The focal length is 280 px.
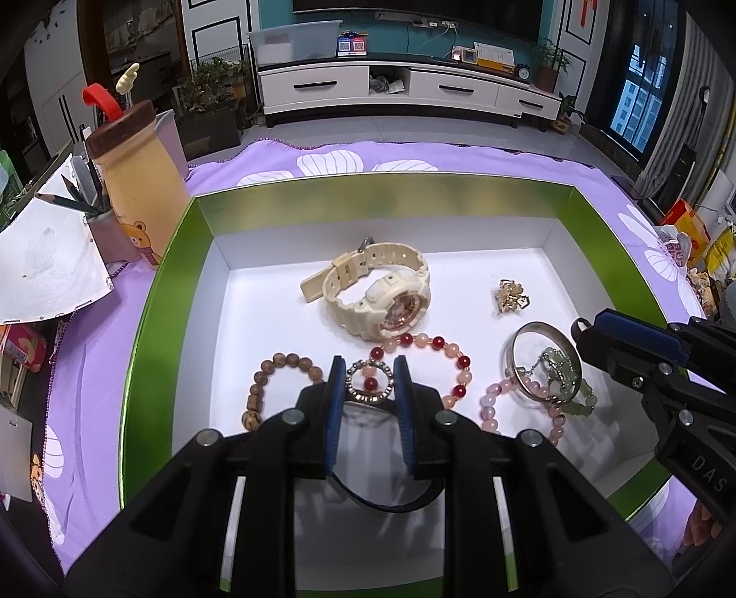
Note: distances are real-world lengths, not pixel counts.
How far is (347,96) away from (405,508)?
171.7 cm

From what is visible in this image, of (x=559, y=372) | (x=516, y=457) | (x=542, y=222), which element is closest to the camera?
(x=516, y=457)

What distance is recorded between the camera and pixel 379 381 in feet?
0.505

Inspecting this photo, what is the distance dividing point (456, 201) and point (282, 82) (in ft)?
5.089

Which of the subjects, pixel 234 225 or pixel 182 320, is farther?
pixel 234 225

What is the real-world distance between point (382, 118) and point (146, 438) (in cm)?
176.6

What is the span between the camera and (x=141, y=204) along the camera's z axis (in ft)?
0.506

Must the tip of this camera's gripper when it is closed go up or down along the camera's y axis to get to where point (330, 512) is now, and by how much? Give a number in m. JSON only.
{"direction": "down", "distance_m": 0.078}

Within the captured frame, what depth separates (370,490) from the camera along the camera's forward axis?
119mm

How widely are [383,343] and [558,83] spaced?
2.620m

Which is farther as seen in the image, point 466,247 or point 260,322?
point 466,247

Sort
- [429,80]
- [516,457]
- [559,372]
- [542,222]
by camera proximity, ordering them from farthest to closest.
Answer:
[429,80], [542,222], [559,372], [516,457]

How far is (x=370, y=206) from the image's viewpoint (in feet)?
0.560

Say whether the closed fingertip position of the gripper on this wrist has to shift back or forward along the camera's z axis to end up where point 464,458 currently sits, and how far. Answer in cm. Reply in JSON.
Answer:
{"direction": "back", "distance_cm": 7.0}

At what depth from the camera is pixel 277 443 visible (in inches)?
2.60

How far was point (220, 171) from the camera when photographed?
285 millimetres

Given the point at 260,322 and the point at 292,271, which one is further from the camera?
the point at 292,271

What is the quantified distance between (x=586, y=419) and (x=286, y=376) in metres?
0.200

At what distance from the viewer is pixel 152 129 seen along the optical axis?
13.5 cm

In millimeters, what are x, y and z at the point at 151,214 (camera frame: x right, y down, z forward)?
(-166, -59, 164)

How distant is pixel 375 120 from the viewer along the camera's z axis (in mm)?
1439

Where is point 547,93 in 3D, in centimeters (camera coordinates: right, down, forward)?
(131.8, -146.0, 137.1)

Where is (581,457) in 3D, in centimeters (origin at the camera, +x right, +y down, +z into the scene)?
(13.7, 10.7, 11.9)

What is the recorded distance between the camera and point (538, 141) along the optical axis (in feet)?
4.936

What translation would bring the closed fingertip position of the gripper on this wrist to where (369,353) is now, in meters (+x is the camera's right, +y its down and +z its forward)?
(0.001, 0.002, 0.035)

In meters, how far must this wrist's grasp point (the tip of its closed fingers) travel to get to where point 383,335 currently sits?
0.030

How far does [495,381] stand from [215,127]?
162.7cm
